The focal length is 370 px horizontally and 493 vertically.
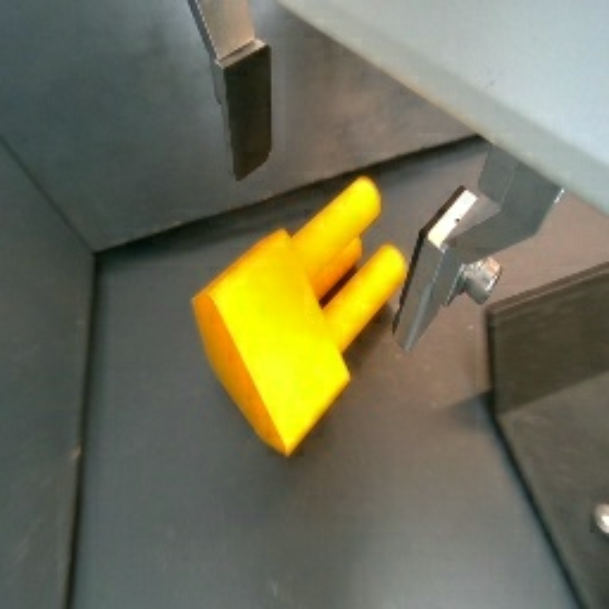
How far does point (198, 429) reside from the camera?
194 millimetres

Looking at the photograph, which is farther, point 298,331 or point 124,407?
point 124,407

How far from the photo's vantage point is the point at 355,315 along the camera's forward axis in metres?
0.186

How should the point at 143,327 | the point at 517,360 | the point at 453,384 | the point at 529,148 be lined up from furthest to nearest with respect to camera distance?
1. the point at 143,327
2. the point at 453,384
3. the point at 517,360
4. the point at 529,148

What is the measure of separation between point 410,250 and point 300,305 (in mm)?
106

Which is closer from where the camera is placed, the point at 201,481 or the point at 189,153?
the point at 201,481

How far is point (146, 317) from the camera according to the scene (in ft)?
0.752

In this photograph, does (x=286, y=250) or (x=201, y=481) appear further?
(x=201, y=481)

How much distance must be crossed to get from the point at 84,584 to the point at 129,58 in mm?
224

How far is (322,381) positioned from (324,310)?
30 mm

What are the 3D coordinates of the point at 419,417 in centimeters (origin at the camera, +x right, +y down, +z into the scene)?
(6.2, 4.2, 18.8)

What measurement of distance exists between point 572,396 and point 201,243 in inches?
8.77

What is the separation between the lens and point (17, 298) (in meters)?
0.196

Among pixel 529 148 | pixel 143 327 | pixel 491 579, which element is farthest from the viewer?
pixel 143 327

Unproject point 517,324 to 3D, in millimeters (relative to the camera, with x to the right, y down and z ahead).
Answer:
(102, 6, 172)

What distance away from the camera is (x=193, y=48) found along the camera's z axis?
0.240 metres

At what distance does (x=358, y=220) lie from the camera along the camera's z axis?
0.621ft

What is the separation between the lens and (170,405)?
201 mm

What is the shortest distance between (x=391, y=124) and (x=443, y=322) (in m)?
0.115

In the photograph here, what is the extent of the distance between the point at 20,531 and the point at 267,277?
13.2 centimetres

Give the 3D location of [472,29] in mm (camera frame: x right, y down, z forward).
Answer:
(29, -34, 60)

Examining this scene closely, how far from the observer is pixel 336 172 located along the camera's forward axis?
0.852ft

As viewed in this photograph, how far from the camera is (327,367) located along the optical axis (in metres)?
0.169
